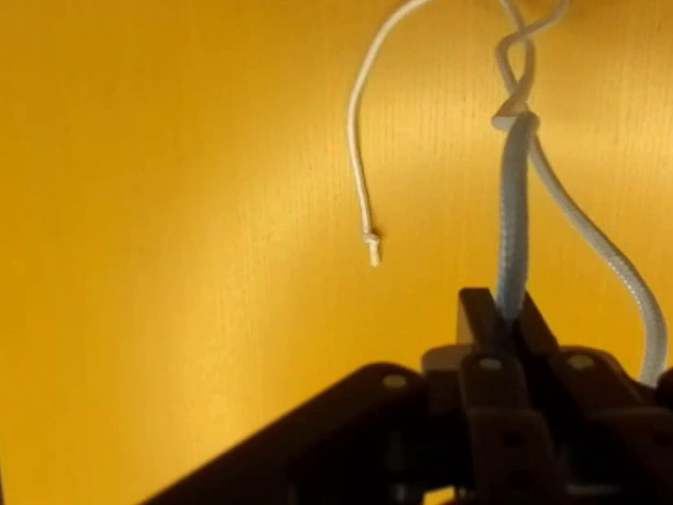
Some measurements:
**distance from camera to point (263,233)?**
56 centimetres.

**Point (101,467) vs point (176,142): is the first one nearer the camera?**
No.

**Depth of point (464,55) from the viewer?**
47 centimetres.

